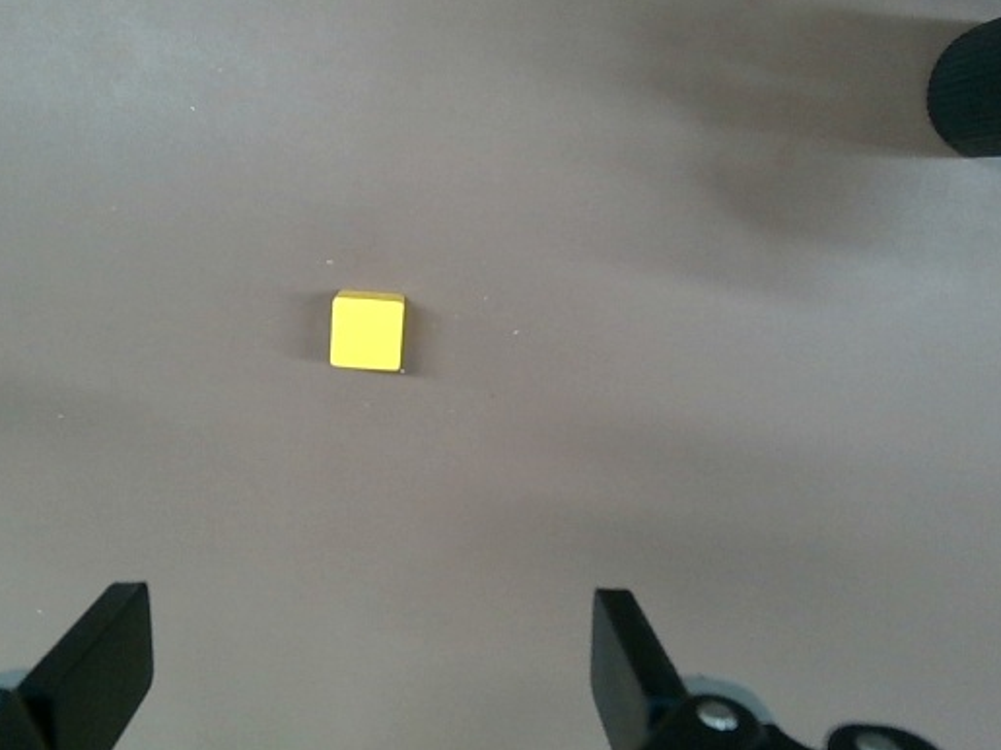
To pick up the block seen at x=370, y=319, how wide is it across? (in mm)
From the image, the width of the block seen at x=370, y=319 is estimated at 49 mm.
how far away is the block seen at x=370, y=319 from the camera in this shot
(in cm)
Measured from the camera, the block seen at x=370, y=319 is 52.3 cm away.
